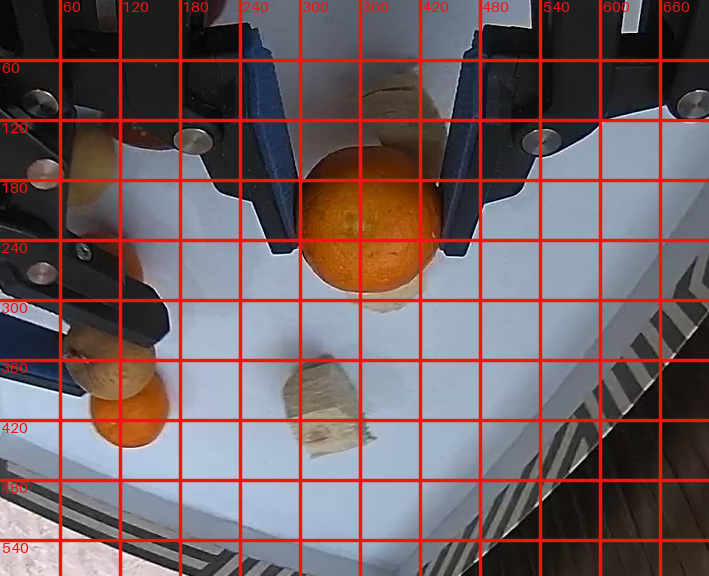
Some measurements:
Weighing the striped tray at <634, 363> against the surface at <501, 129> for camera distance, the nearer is the surface at <501, 129>.
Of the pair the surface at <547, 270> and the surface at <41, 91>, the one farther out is the surface at <547, 270>.
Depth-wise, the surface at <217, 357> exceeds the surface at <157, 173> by 3.2 cm.
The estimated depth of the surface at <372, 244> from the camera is 10.8 cm.
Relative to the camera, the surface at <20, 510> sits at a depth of 25.1 cm.
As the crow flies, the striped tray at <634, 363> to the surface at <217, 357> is 14.5 cm.
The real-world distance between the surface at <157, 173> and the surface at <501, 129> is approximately 11.3 cm.
